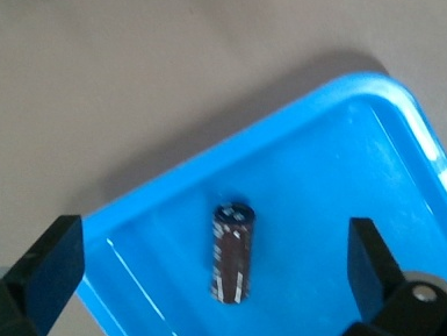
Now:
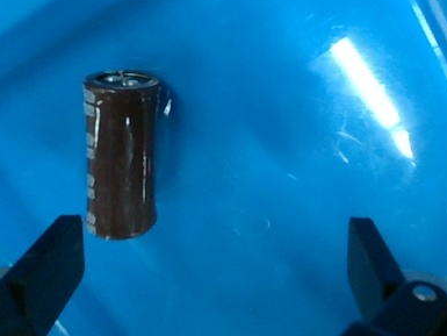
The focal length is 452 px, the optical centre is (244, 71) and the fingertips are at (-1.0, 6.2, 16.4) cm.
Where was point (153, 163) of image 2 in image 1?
[250, 259]
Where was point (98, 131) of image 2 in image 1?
[221, 245]
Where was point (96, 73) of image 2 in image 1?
[216, 206]
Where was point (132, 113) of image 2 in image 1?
[240, 235]
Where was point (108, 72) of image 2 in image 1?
[223, 205]
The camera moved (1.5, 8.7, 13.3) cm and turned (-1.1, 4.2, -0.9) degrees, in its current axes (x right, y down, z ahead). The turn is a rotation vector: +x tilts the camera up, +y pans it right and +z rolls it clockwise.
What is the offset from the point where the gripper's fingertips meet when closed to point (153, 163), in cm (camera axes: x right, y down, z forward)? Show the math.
Match in image 1: (250, 259)
Lens distortion: small
Corrected for the turn = (250, 259) rotated by (1.1, -4.2, 0.9) degrees = (214, 249)
Parallax in y = 249 − 163 = 86 px
Pixels from centre = 249 − 71 = 178 px
Depth = (focal length × move down − pixels from centre × move ahead) ÷ parallax = (452 × 8.7 − 178 × 13.3) ÷ 86 = (3932.4 − 2367.4) ÷ 86 = 1565 ÷ 86 = 18.2 cm
Right of the camera = (x − centre x) × depth ÷ focal length = (153 − 244) × 18.2 ÷ 452 = -3.7 cm
Down from the camera = (y − centre y) × depth ÷ focal length = (163 − 71) × 18.2 ÷ 452 = 3.7 cm
Offset = (right, down, depth) − fingertips = (-3.7, 3.7, 18.2) − (-1.0, 6.2, 16.4) = (-2.7, -2.5, 1.8) cm
Between the fingers? no
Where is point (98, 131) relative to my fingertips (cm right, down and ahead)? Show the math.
Match in image 1: (221, 245)
Lens distortion: small
Corrected for the turn = (221, 245) rotated by (1.1, -4.2, 0.9) degrees = (185, 236)
Parallax in y = 236 − 131 = 105 px
Pixels from centre = 236 − 71 = 165 px
Depth = (focal length × move down − pixels from centre × move ahead) ÷ parallax = (452 × 8.7 − 165 × 13.3) ÷ 105 = (3932.4 − 2194.5) ÷ 105 = 1737.9 ÷ 105 = 16.6 cm
Right of the camera = (x − centre x) × depth ÷ focal length = (98 − 244) × 16.6 ÷ 452 = -5.4 cm
Down from the camera = (y − centre y) × depth ÷ focal length = (131 − 71) × 16.6 ÷ 452 = 2.2 cm
Offset = (right, down, depth) − fingertips = (-5.4, 2.2, 16.6) − (-1.0, 6.2, 16.4) = (-4.4, -4.0, 0.2) cm
Between the fingers? no
